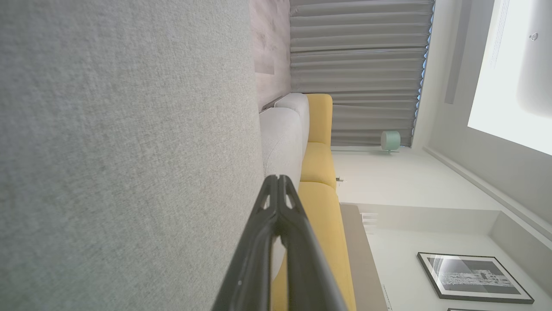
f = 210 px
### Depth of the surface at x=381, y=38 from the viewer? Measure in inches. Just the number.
122.0

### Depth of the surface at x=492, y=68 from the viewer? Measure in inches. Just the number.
91.1

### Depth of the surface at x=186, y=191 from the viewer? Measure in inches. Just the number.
7.0

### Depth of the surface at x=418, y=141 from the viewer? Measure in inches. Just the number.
137.8

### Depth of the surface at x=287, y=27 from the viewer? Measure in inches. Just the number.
118.8

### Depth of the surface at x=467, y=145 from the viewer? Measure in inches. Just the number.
102.3

